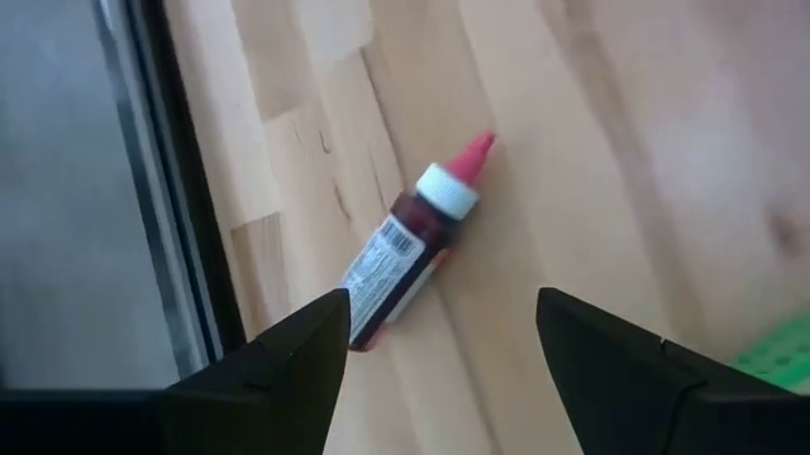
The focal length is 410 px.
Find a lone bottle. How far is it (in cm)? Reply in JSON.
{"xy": [408, 250], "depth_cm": 18.4}
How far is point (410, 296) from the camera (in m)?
0.20
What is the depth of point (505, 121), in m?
0.20
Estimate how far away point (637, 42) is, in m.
0.18
